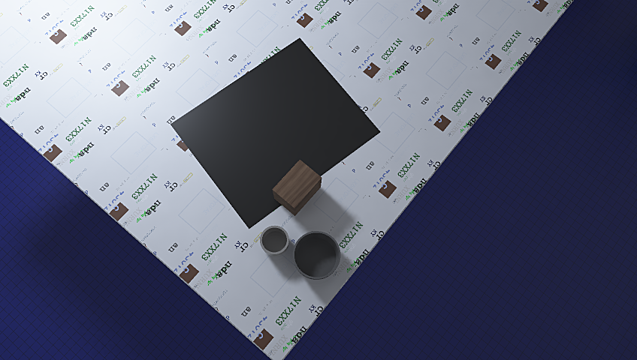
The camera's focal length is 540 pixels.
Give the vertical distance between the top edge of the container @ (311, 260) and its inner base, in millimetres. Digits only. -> 34
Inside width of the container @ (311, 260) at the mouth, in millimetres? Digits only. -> 75
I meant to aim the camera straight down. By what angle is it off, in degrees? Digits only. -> 16
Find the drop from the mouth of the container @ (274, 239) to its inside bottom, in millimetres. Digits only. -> 28
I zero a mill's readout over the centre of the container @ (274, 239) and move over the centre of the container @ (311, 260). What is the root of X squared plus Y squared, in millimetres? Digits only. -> 76
